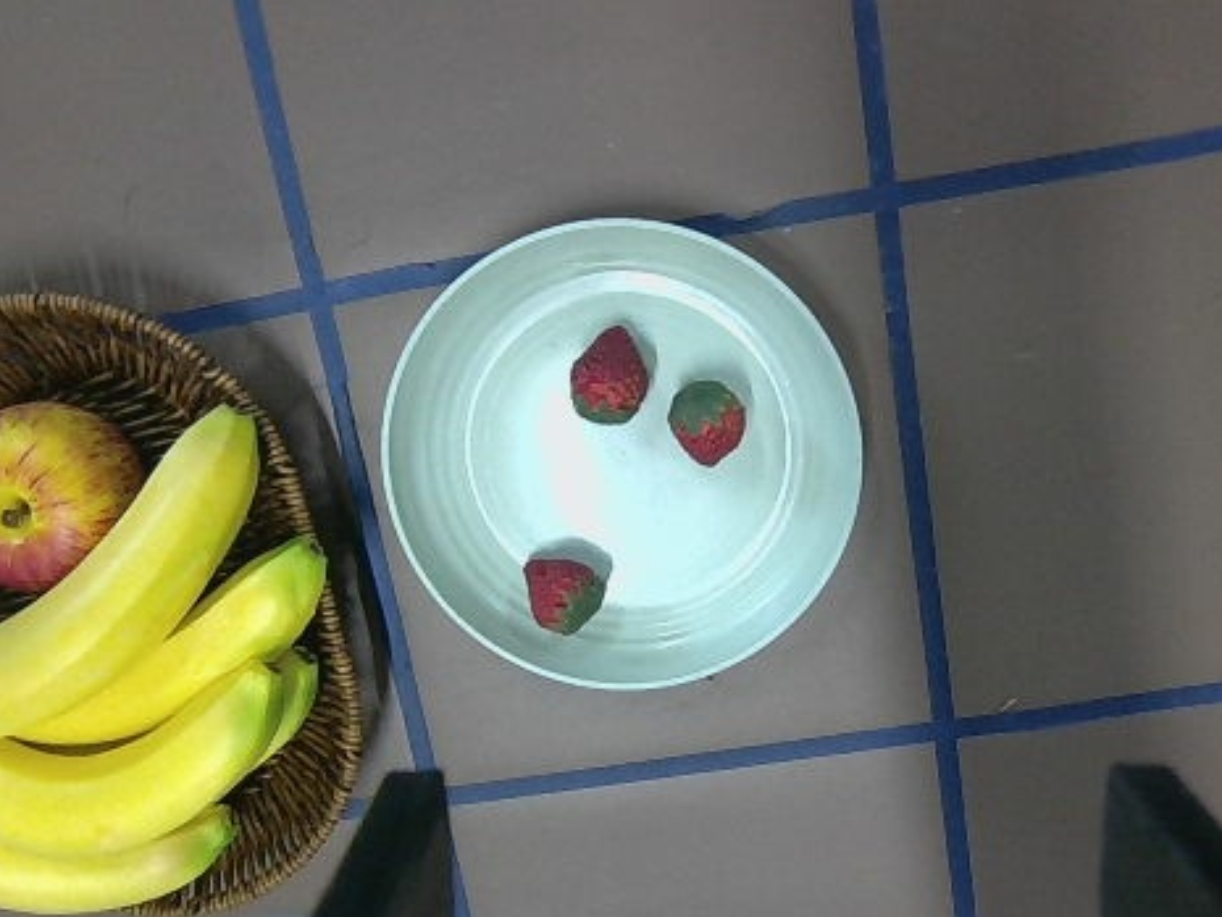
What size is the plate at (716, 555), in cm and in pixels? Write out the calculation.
Actual size ≈ 19.8 cm
Edge pixels: (382, 453), (860, 453)
Size in the image = 860 - 382 = 478 px
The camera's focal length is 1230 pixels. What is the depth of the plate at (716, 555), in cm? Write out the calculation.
Depth = focal length · actual size / size in the image = 1230 · 19.8 / 478 = 50.9 cm
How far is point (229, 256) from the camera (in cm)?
51.5
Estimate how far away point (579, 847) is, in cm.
58.1
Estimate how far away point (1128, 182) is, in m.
0.490
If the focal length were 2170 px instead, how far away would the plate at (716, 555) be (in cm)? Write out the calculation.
Depth = focal length · actual size / size in the image = 2170 · 19.8 / 478 = 89.9 cm
